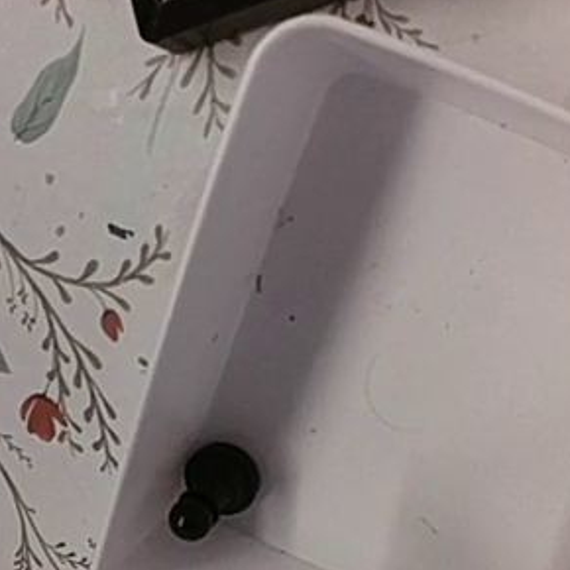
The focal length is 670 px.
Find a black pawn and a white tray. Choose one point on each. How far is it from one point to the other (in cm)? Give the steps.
Black pawn: pixel (223, 476), depth ≈ 13.1 cm
White tray: pixel (523, 370), depth ≈ 12.2 cm
Difference across the image ≈ 6.2 cm
Depth difference = 13.1 − 12.2 = 0.9 cm
Straight-line distance = √(difference across the image² + depth difference²) = √(6.2² + 0.9²) = 6.3 cm
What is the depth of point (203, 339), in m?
0.12
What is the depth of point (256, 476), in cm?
13.6
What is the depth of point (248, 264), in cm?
12.1
